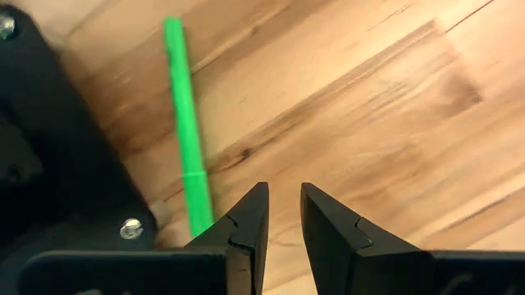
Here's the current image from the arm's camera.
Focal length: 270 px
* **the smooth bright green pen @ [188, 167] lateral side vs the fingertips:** left
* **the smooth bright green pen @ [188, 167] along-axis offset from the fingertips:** 1.9 cm
